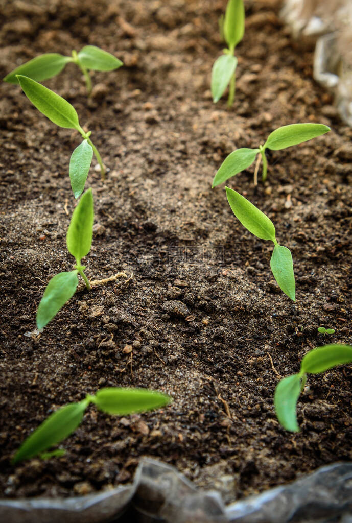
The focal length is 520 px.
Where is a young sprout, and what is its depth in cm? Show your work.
Position in the image: (77, 412)
Opposite edges: (13, 460), (166, 395)
Span in pixels = sqrt((166 - 13)^2 + (460 - 395)^2) = 166 px
Actual span: about 4.1 cm
Depth = focal length * actual span / span in pixels = 520 * 4.1 / 166 = 12.8 cm
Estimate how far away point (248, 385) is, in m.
0.16
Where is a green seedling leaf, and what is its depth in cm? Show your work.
Position in the image: (129, 400)
Opposite edges: (94, 400), (170, 400)
Span in pixels = 170 - 94 = 76 px
Actual span: about 1.9 cm
Depth = focal length * actual span / span in pixels = 520 * 1.9 / 76 = 13.0 cm
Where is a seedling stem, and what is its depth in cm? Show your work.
Position in the image: (232, 81)
Opposite edges: (231, 107), (233, 45)
Span in pixels = sqrt((233 - 231)^2 + (107 - 45)^2) = 62 px
Actual span: about 2.6 cm
Depth = focal length * actual span / span in pixels = 520 * 2.6 / 62 = 21.8 cm
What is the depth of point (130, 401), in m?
0.13
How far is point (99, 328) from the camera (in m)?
0.16
